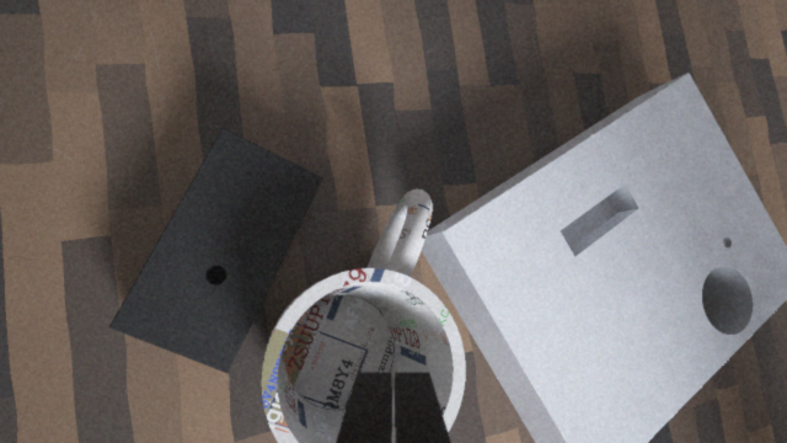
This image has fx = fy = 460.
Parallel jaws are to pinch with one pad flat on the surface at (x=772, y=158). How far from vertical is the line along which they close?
approximately 0°
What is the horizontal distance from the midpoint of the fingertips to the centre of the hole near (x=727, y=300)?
approximately 8.0 inches
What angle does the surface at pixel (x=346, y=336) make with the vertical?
approximately 90°
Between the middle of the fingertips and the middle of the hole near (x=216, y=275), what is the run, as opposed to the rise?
approximately 2.2 inches
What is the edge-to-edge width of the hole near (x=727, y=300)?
approximately 1.4 inches
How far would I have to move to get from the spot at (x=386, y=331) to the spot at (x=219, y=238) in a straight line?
approximately 3.5 inches
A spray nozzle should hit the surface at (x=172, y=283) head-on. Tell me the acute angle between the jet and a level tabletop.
approximately 90°
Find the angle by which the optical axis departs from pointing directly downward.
approximately 19°
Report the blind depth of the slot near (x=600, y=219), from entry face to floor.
approximately 0.5 inches
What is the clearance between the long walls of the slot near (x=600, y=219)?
approximately 0.6 inches
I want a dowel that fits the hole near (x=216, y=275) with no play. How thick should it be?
approximately 0.3 inches
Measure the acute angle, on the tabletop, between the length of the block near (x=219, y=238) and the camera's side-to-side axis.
approximately 66°
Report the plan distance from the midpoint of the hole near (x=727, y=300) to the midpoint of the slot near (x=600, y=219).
approximately 3.4 inches
